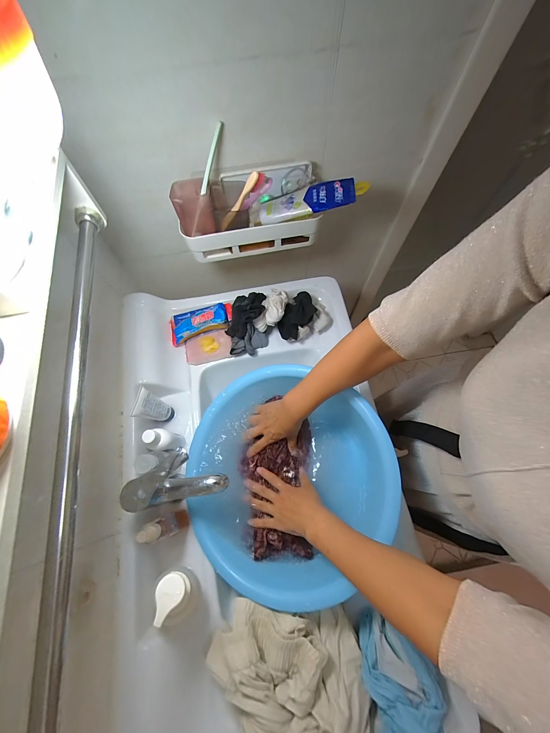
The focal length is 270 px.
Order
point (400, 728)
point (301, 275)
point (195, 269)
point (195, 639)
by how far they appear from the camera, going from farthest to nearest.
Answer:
1. point (301, 275)
2. point (195, 269)
3. point (195, 639)
4. point (400, 728)

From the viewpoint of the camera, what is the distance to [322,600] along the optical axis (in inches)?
15.51

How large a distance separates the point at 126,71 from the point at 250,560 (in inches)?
28.96

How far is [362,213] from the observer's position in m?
0.59

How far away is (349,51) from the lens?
0.38 meters

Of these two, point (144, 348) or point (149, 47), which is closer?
point (149, 47)

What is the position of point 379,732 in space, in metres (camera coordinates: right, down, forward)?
(0.146, 0.511, 0.379)

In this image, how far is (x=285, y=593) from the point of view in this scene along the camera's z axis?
412 millimetres

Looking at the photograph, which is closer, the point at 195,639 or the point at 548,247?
the point at 548,247

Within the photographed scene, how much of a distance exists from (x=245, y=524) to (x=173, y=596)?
0.593 feet

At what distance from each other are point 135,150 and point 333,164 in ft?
1.18

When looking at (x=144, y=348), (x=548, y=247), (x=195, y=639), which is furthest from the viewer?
(x=144, y=348)

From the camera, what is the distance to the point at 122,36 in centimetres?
32.9

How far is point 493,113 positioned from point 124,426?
38.95 inches

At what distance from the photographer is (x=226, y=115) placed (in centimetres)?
41.9

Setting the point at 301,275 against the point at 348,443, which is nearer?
the point at 348,443

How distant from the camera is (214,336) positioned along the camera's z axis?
24.46 inches

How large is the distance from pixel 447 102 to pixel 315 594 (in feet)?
2.57

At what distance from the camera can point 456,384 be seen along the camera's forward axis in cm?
43.8

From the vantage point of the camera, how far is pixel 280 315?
0.57m

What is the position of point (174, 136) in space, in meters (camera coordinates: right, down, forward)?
(-0.155, -0.353, 0.416)

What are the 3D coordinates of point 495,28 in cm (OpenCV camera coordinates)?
(29.7, -45.3, 36.4)

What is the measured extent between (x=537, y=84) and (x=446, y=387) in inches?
26.48
